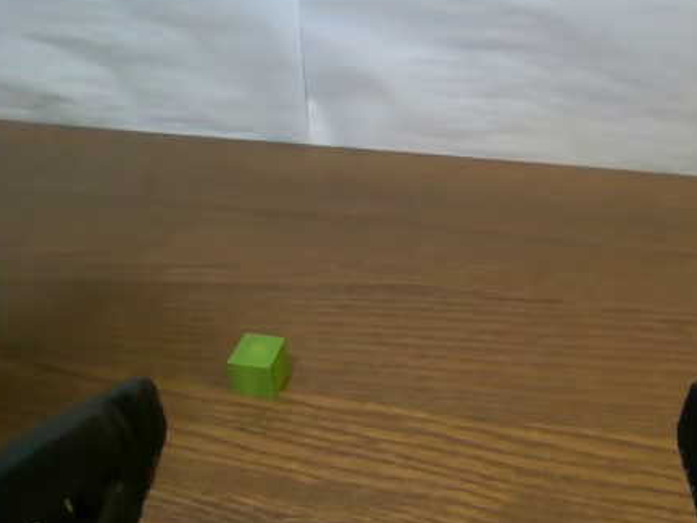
Q: Tell me how far into the scene the green cube sits, measured from the camera.
A: around 30.6 centimetres
Q: Would you say the green cube is wider than 2 centimetres? Yes or no?
A: yes
